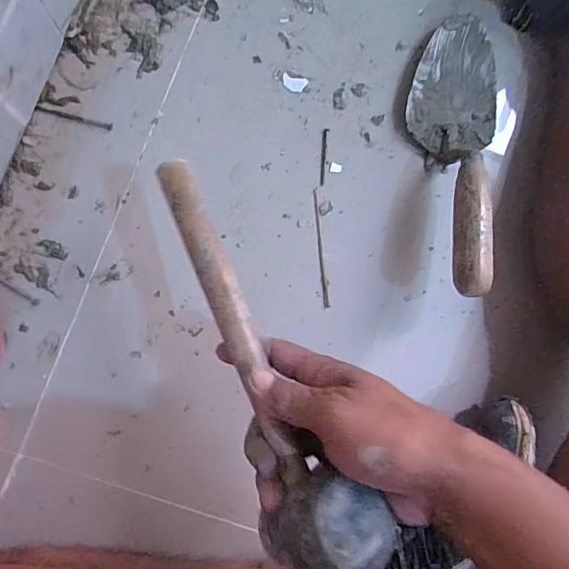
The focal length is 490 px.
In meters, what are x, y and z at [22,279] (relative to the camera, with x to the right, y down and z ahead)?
(-0.225, -0.005, 0.418)

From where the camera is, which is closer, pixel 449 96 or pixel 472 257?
pixel 472 257

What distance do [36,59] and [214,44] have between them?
0.502 feet

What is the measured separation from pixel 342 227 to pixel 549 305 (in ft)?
0.665

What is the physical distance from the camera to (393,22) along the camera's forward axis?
0.468m

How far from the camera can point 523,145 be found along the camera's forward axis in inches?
18.95

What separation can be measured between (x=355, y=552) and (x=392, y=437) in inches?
2.64

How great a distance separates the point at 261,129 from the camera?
45.1cm

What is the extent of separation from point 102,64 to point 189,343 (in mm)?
261

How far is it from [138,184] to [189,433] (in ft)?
0.741

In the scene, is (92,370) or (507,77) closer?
(92,370)

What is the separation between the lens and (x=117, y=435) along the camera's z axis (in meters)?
0.425

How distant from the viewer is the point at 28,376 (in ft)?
1.362

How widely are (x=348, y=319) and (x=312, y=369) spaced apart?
0.143 m

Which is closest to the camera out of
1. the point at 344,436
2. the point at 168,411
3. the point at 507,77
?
the point at 344,436

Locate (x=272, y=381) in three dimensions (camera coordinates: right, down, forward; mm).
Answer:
(-8, 61, 307)

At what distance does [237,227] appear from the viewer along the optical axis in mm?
444

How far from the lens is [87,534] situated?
0.408 metres

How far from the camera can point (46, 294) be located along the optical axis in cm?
42.1

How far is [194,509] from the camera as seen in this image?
0.416 meters

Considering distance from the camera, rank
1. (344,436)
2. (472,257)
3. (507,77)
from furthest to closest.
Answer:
(507,77) > (472,257) > (344,436)

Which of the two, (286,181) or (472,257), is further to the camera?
(286,181)

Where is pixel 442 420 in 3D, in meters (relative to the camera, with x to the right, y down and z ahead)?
(0.088, 0.076, 0.272)
